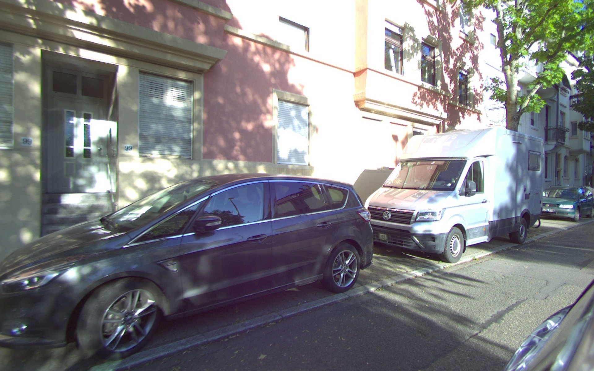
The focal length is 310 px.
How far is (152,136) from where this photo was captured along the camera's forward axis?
6.60m

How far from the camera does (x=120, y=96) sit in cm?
616

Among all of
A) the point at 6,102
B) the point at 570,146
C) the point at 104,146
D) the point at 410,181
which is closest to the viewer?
the point at 6,102

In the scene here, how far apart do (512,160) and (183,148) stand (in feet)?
25.9

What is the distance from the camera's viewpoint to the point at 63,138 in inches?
284

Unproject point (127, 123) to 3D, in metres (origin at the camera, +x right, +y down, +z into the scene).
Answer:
(-3.35, -1.14, 6.22)

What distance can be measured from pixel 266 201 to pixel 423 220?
3521 millimetres

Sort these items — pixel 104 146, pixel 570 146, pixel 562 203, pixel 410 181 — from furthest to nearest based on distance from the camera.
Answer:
pixel 570 146 → pixel 562 203 → pixel 104 146 → pixel 410 181

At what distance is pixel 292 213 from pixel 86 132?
20.6 ft

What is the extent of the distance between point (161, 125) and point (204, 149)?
103cm

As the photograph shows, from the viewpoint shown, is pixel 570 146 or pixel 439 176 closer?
pixel 439 176

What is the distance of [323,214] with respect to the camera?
420cm

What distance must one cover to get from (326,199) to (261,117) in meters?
4.42

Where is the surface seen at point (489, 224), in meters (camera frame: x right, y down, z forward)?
(4.40, 0.93, 6.87)

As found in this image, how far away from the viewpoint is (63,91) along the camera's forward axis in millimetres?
7221

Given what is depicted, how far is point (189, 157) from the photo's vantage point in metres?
7.06

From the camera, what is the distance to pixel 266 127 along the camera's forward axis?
812 centimetres

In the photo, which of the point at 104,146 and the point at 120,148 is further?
the point at 104,146

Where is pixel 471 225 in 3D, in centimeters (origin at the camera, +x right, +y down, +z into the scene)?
(384, 91, 663)

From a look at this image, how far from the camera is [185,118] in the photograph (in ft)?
23.0

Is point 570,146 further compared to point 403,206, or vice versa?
point 570,146

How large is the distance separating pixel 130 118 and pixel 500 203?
8374mm

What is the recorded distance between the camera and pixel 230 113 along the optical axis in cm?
751
